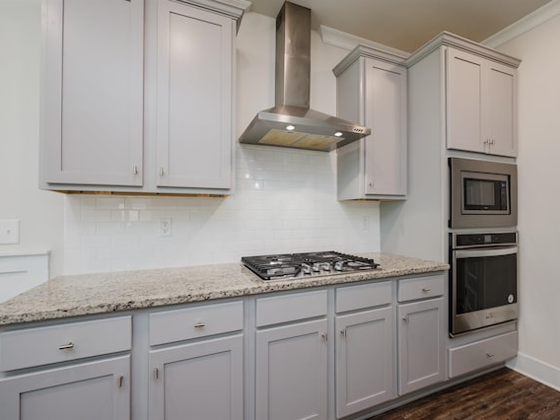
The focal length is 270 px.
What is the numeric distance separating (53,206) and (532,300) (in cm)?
359

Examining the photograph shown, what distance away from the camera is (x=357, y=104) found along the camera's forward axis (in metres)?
2.18

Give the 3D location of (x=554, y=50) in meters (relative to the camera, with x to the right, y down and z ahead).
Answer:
(2.14, -1.24, 2.09)

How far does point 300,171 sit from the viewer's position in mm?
2298

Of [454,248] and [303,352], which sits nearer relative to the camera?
[303,352]

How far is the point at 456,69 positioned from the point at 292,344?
7.52ft

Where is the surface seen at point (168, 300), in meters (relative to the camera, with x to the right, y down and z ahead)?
(-0.52, 0.42, 1.24)

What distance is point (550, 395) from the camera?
6.42ft

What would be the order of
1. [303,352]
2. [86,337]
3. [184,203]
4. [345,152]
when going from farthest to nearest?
[345,152], [184,203], [303,352], [86,337]

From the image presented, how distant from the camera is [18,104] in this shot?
1559mm

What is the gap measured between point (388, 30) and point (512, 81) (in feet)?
3.73

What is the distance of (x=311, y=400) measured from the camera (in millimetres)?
1550

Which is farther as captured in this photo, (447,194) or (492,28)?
(492,28)

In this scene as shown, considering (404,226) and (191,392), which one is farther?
(404,226)

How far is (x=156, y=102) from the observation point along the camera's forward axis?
5.11 ft

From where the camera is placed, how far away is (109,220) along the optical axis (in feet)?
5.72

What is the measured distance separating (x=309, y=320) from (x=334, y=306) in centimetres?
19

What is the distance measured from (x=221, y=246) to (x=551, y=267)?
258cm

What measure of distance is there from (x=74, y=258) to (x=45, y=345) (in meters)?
0.70

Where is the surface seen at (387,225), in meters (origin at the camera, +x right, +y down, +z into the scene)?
(1.03, 0.15, 2.55)

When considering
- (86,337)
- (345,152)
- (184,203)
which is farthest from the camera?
(345,152)

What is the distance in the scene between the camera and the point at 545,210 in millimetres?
2123

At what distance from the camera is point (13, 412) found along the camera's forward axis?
41.6 inches
